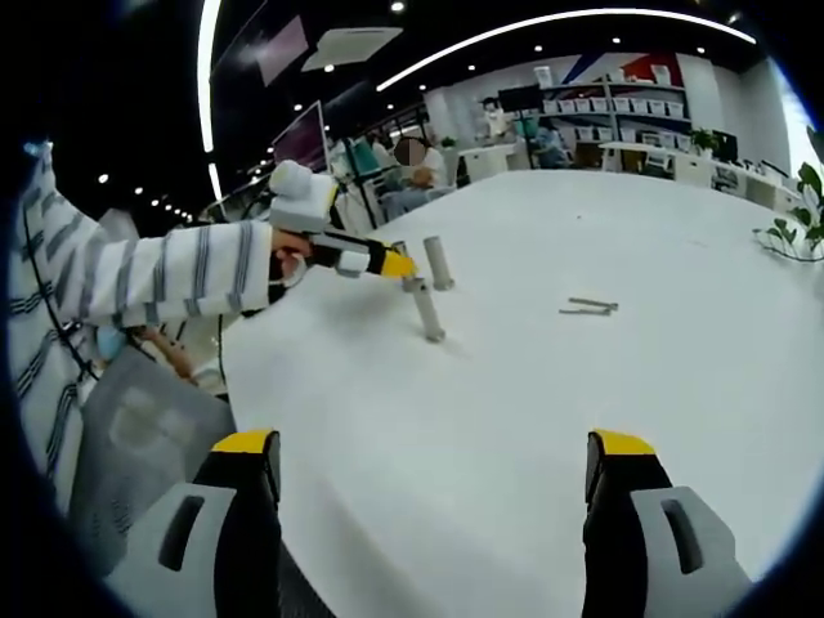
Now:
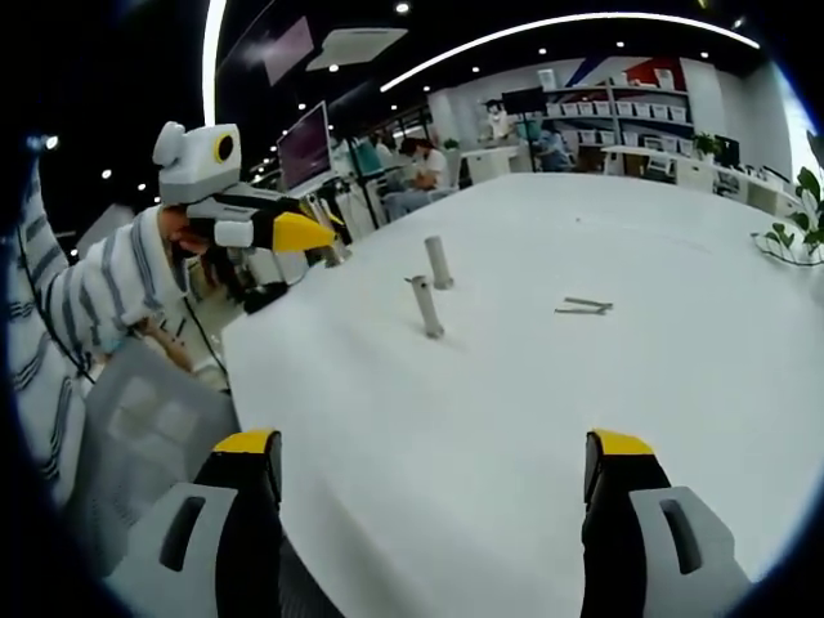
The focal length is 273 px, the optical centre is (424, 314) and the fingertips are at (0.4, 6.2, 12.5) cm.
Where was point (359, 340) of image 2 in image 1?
[358, 344]
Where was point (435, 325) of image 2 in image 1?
[436, 328]
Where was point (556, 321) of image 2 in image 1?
[560, 322]
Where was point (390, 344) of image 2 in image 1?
[390, 348]
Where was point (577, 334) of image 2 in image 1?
[580, 335]
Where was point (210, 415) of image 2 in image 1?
[208, 421]
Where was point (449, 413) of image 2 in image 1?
[451, 421]
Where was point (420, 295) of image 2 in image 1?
[419, 297]
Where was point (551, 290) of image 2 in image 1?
[553, 290]
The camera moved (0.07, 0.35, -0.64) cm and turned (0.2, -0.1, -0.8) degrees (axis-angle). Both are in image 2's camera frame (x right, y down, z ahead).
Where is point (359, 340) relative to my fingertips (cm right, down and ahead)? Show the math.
In image 1: (358, 344)
Lens distortion: small
Without the rotation = (358, 344) rotated by (-0.2, 0.1, 0.8) degrees = (358, 344)
Disparity in y = 344 − 340 = 4 px, too small to triangulate
Depth by eye ≈ 29.9 cm
Right of the camera ≈ -7.3 cm
Down from the camera ≈ 2.9 cm
Offset = (right, down, depth) − fingertips = (-7.3, 2.9, 29.9) − (0.4, 6.2, 12.5) = (-7.7, -3.3, 17.4) cm
Between the fingers? no
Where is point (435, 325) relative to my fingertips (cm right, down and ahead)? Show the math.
In image 1: (436, 328)
Lens distortion: small
Without the rotation = (436, 328) rotated by (-0.2, 0.1, 0.8) degrees = (436, 329)
Disparity in y = 329 − 325 = 4 px, too small to triangulate
Depth by eye ≈ 26.0 cm
Right of the camera = (x − centre x) × depth / focal length = (435 − 424) × 26.0 / 273 = 1.0 cm
Down from the camera = (y − centre y) × depth / focal length = (325 − 314) × 26.0 / 273 = 1.0 cm
Offset = (right, down, depth) − fingertips = (1.0, 1.0, 26.0) − (0.4, 6.2, 12.5) = (0.6, -5.2, 13.5) cm
Between the fingers? no
